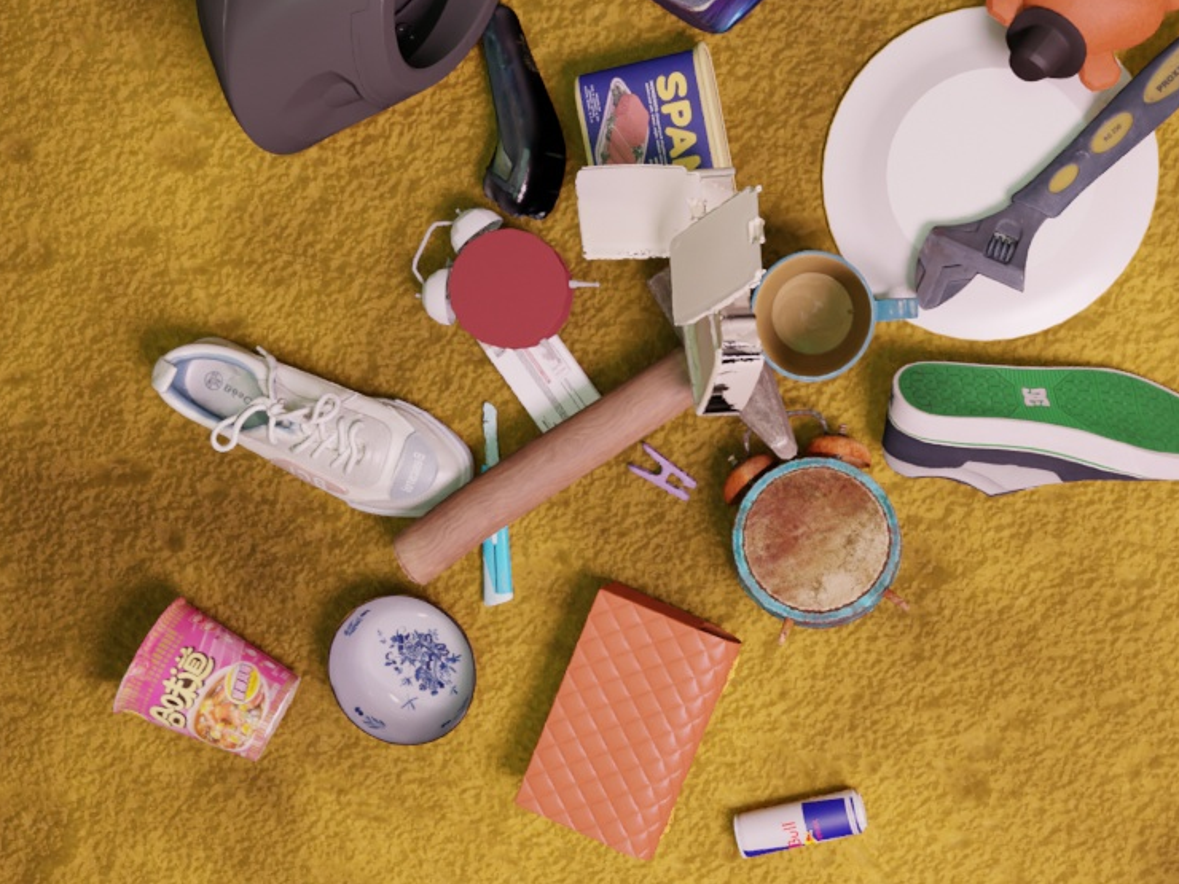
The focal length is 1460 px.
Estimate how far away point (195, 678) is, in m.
1.048
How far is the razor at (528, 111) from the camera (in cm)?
103.7
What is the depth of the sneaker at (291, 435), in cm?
106.0
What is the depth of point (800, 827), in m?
1.059
